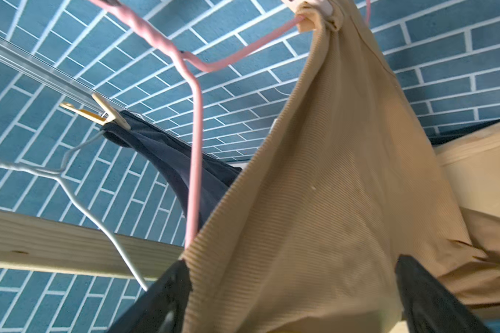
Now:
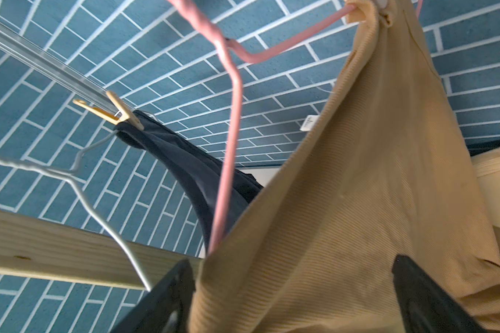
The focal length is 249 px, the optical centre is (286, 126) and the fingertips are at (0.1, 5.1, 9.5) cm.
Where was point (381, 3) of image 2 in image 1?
[327, 11]
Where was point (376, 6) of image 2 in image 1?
[322, 15]
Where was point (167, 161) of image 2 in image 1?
[154, 159]
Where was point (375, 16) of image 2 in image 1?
[321, 24]
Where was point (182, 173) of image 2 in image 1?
[169, 170]
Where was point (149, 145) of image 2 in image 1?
[136, 144]
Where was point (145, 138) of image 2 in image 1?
[132, 137]
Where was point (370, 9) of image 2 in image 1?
[317, 18]
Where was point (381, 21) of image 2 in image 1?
[329, 27]
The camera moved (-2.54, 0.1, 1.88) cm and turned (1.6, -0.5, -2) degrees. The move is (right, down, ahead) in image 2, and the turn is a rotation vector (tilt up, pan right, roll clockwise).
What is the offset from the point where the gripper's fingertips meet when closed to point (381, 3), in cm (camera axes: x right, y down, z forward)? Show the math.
Same point in image 1: (327, 11)
Lens distortion: small
With the camera's turn undone = (327, 11) rotated by (-1.6, 0.5, 2) degrees = (333, 21)
Disparity in x = 333 - 381 = -48 px
Pixels from centre = 333 - 286 = 47 px
Depth = (focal length * move right - pixels from centre * move ahead) / disparity = (249 * (-2.54) - 47 * 1.88) / (-48) = (-632.46 - 88.36) / (-48) = -720.82 / (-48) = 15.0 cm
Right of the camera ~ 5.7 cm
Down from the camera ~ -6.9 cm
Offset = (right, down, depth) - fingertips = (5.7, -6.9, 15.0) - (0.1, 5.1, 9.5) = (5.6, -12.0, 5.5) cm
Between the fingers? no
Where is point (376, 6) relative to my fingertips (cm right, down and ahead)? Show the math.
Same point in image 1: (322, 15)
Lens distortion: small
With the camera's turn undone = (322, 15) rotated by (-1.6, 0.5, 2) degrees = (327, 24)
Disparity in x = 327 - 376 = -49 px
Pixels from centre = 327 - 286 = 41 px
Depth = (focal length * move right - pixels from centre * move ahead) / disparity = (249 * (-2.54) - 41 * 1.88) / (-49) = (-632.46 - 77.08) / (-49) = -709.54 / (-49) = 14.5 cm
Right of the camera ~ 5.2 cm
Down from the camera ~ -6.5 cm
Offset = (right, down, depth) - fingertips = (5.2, -6.5, 14.5) - (0.1, 5.1, 9.5) = (5.1, -11.6, 5.0) cm
Between the fingers? no
